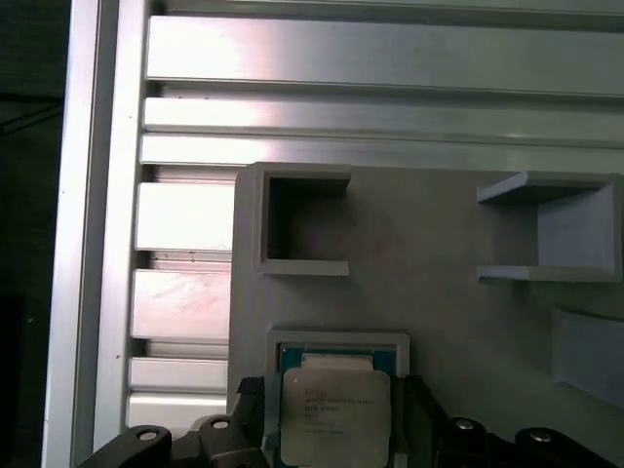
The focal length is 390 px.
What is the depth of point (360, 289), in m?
0.169
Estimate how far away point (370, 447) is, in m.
0.149
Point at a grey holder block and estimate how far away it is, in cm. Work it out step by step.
Position in the image: (577, 205)
Edges: (549, 173), (549, 280)
Size in the image = 280 − 173 = 107 px
Physical size ≈ 3.7 cm
Depth = focal length × physical size ÷ size in the image = 390 × 3.7 ÷ 107 = 13.5 cm
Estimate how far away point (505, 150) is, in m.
0.180
